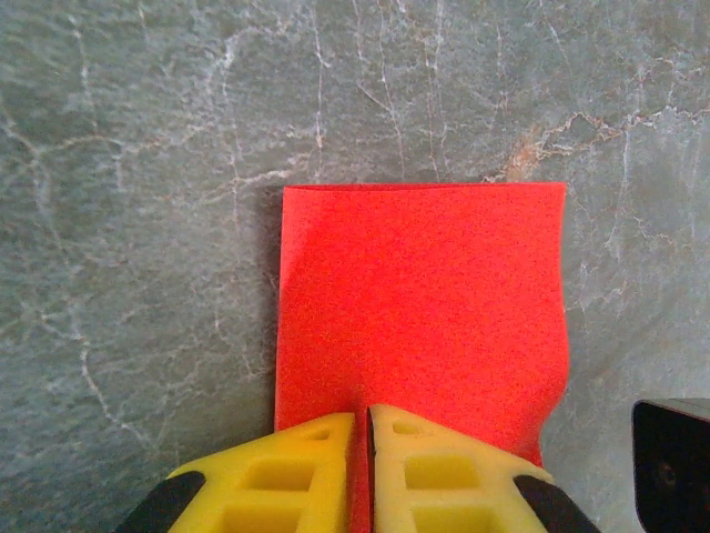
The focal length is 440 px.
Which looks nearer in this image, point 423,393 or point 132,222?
point 132,222

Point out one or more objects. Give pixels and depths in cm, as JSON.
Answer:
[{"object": "sheet", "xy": [422, 301], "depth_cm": 9.7}]

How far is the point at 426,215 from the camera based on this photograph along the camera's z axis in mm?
93

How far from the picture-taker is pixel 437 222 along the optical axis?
3.76 inches

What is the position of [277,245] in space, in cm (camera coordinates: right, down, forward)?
(-1.3, -0.4, 7.7)

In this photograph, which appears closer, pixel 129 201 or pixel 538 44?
pixel 129 201

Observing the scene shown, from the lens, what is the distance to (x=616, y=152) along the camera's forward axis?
0.15 meters

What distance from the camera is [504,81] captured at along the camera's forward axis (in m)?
0.11

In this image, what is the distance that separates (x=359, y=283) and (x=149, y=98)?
0.05 m

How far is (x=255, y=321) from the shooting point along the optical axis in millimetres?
77

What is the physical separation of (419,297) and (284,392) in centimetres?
3.6

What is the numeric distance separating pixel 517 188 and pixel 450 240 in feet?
0.09

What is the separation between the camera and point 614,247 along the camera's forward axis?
0.514 feet

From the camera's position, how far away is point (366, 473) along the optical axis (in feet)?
0.32

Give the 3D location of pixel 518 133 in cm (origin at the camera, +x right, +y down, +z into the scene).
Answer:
(4.4, -3.5, 11.2)

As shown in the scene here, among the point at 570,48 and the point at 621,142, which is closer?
the point at 570,48

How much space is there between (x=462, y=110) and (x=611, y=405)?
148mm

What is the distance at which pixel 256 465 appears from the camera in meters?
0.07
